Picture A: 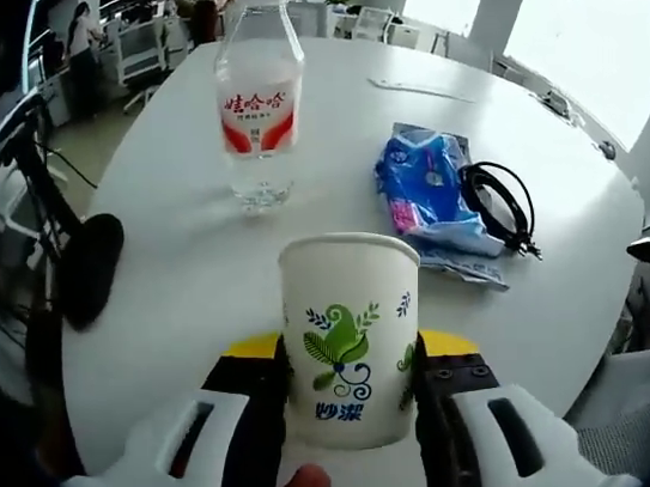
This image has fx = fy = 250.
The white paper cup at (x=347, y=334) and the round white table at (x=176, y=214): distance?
0.186 m

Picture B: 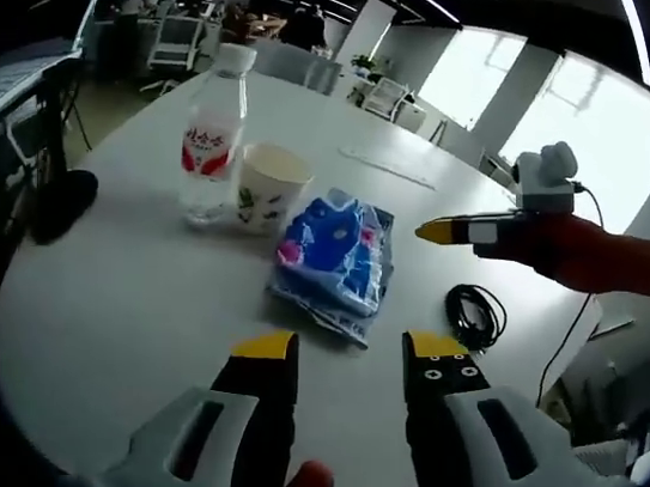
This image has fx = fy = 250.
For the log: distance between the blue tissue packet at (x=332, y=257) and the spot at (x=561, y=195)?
0.243 m

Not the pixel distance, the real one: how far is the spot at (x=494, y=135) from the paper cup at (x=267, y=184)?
3.358 m

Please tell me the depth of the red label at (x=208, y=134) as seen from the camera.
0.175 m

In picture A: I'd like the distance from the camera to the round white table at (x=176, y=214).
0.194 m

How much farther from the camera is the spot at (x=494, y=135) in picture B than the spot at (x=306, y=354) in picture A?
2.363 m

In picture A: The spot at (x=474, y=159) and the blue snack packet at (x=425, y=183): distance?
0.150 m

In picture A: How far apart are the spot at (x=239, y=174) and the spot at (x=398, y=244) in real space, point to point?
0.126 m

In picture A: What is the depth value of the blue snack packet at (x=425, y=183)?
0.220 m

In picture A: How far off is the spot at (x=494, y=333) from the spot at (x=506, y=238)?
0.090 m

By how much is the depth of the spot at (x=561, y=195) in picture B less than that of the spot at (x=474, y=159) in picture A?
0.138 m

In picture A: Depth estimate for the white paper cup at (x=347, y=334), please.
0.080 m

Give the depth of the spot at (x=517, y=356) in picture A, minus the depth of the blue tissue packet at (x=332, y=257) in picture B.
-0.112 m

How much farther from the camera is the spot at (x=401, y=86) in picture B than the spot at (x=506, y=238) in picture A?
2.669 m

